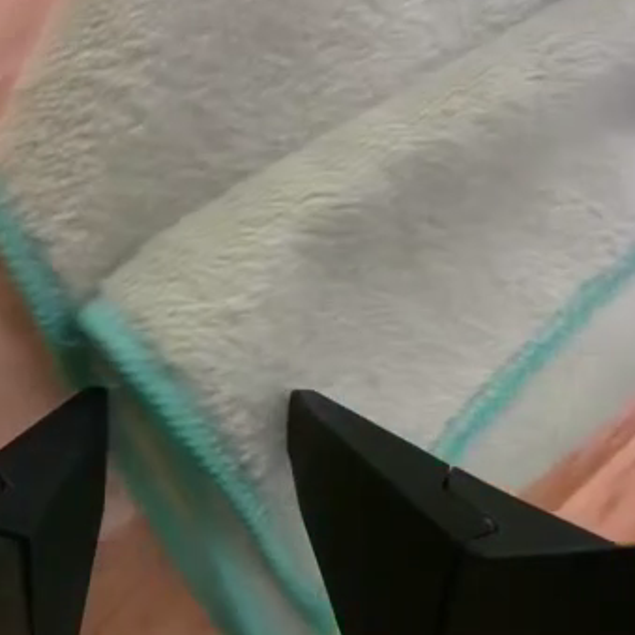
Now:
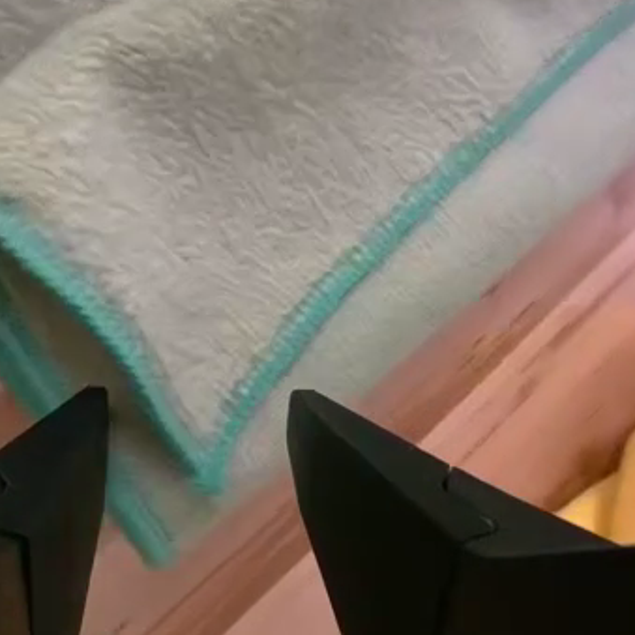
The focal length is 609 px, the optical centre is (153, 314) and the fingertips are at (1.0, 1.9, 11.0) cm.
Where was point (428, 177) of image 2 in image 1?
[559, 310]
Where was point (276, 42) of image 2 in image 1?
[441, 186]
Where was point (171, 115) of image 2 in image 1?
[343, 259]
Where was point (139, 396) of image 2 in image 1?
[251, 534]
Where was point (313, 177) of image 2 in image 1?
[453, 306]
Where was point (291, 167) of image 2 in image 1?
[434, 297]
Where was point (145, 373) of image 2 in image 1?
[256, 513]
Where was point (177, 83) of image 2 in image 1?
[353, 228]
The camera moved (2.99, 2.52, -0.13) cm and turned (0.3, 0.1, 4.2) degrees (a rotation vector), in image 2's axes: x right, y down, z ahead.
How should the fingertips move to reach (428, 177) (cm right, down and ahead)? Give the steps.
Match in image 1: (559, 310)
Lens distortion: small
Corrected for the turn = (559, 310) rotated by (-0.3, -0.1, -4.2) degrees = (556, 284)
Parallax in x = 556 - 428 = 128 px
Pixels from centre = 556 - 153 = 403 px
Depth = (focal length * move right - pixels from centre * move ahead) / parallax = (609 * 2.99 - 403 * (-0.13)) / 128 = (1820.91 - (-52.39)) / 128 = 1873.3 / 128 = 14.6 cm
Right of the camera = (x - centre x) * depth / focal length = (428 - 153) * 14.6 / 609 = 6.6 cm
Down from the camera = (y - centre y) * depth / focal length = (177 - 314) * 14.6 / 609 = -3.3 cm
Offset = (right, down, depth) - fingertips = (6.6, -3.3, 14.6) - (1.0, 1.9, 11.0) = (5.6, -5.2, 3.6) cm
Would closing now pinch that exact spot? no
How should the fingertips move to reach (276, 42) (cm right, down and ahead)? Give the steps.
Match in image 1: (441, 186)
Lens distortion: small
Corrected for the turn = (441, 186) rotated by (-0.3, -0.1, -4.2) degrees = (429, 169)
Parallax in x = 429 - 276 = 153 px
Pixels from centre = 429 - 153 = 276 px
Depth = (focal length * move right - pixels from centre * move ahead) / parallax = (609 * 2.99 - 276 * (-0.13)) / 153 = (1820.91 - (-35.88)) / 153 = 1856.79 / 153 = 12.1 cm
Right of the camera = (x - centre x) * depth / focal length = (276 - 153) * 12.1 / 609 = 2.4 cm
Down from the camera = (y - centre y) * depth / focal length = (42 - 314) * 12.1 / 609 = -5.4 cm
Offset = (right, down, depth) - fingertips = (2.4, -5.4, 12.1) - (1.0, 1.9, 11.0) = (1.4, -7.3, 1.1) cm
Would closing now pinch that exact spot? no
